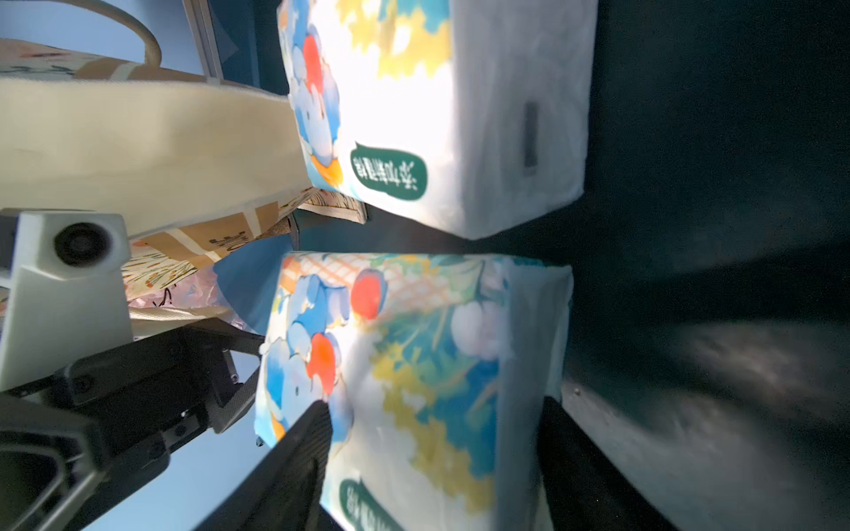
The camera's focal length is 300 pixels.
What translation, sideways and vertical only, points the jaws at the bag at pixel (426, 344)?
0.000 meters right, then 0.028 meters up.
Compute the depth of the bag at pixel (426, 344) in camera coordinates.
About 0.086 meters.
